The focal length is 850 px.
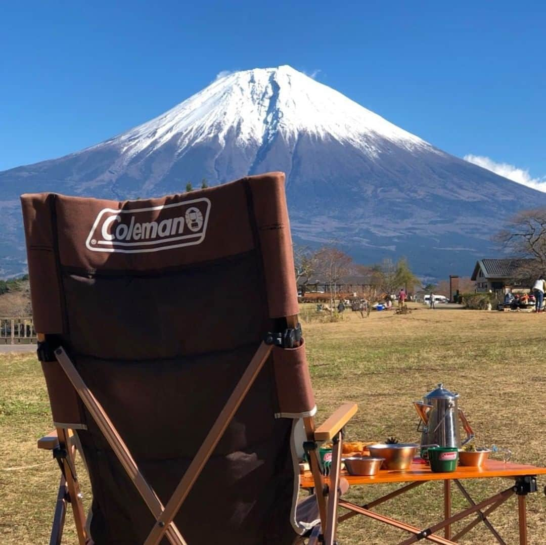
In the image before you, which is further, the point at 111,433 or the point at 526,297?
the point at 526,297

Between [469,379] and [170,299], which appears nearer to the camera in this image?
[170,299]

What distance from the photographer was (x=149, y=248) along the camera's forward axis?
108 inches

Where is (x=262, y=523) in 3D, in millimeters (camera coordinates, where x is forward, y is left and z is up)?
(2666, 32, -783)

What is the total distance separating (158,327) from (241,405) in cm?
36

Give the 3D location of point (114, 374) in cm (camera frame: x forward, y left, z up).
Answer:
(271, 50, -33)

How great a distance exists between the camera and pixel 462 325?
22484 mm

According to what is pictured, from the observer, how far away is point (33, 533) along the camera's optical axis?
450 centimetres

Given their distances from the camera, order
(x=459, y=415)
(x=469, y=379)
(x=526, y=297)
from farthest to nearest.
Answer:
(x=526, y=297) → (x=469, y=379) → (x=459, y=415)

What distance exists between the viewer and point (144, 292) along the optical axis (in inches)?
107

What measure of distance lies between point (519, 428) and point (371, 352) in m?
8.08

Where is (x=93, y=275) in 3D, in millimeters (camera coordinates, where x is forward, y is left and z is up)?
(2775, 582, -11)

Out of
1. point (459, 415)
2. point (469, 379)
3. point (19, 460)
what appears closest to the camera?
point (459, 415)

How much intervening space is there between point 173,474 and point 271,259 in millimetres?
739

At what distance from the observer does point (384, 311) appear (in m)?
36.8

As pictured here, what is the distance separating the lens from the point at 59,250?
2.78 metres

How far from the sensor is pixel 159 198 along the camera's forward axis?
112 inches

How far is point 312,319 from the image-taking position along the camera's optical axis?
29.9 m

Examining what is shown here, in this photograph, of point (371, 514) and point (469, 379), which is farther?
point (469, 379)

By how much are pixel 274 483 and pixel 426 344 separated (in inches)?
558

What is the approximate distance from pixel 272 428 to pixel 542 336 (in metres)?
14.9

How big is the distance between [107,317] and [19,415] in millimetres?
6692

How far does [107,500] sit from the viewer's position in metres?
2.80
